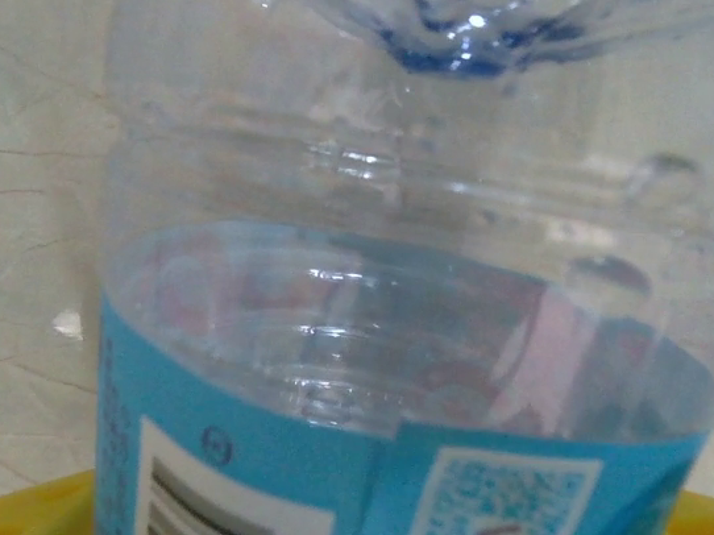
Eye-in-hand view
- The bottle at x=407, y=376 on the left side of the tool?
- no
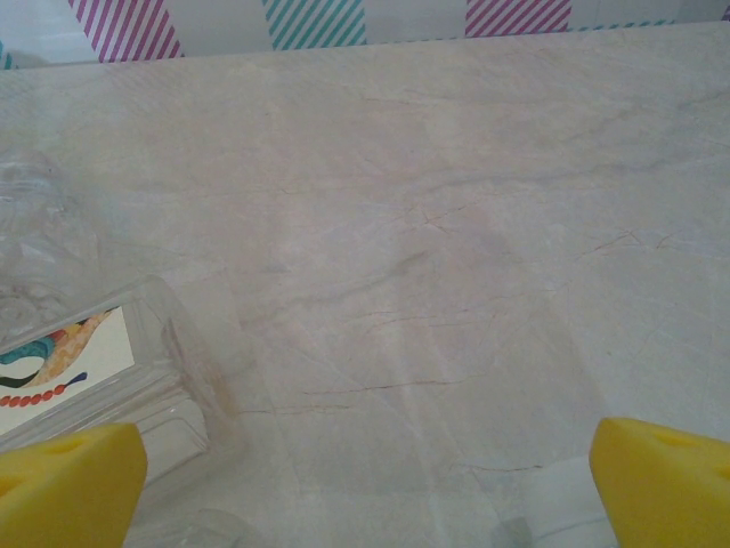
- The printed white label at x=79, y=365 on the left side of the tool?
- yes
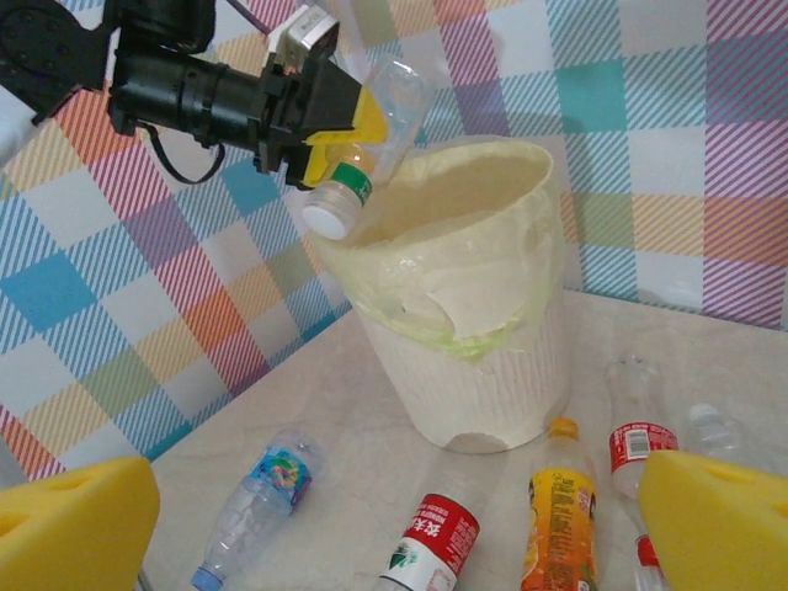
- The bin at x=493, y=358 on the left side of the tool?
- no
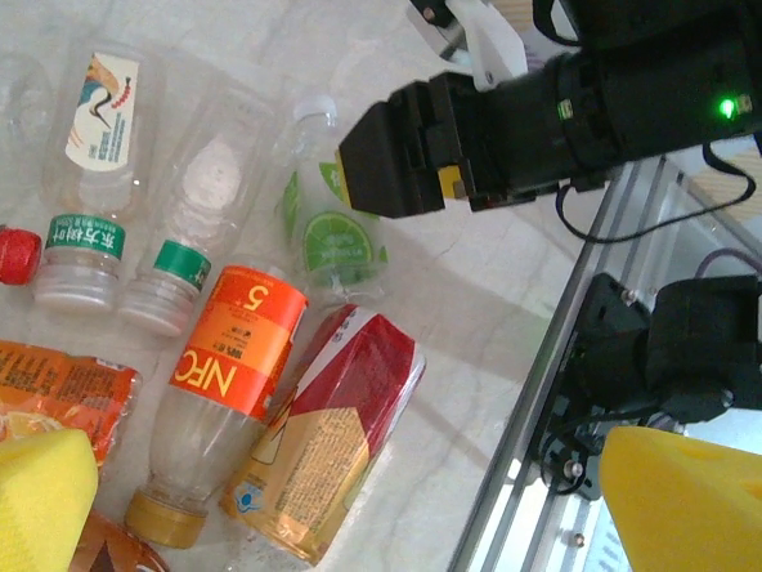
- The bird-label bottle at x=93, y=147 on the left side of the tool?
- yes
